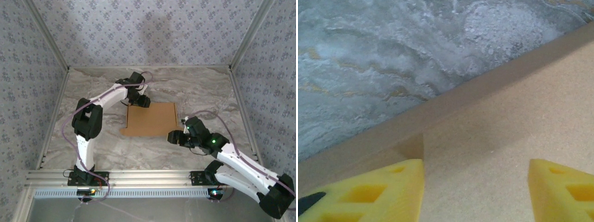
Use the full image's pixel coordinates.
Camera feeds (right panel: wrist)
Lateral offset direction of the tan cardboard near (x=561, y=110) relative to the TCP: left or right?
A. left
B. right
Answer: B
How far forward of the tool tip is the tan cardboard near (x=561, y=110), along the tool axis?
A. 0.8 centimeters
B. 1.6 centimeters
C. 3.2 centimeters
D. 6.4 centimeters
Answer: C
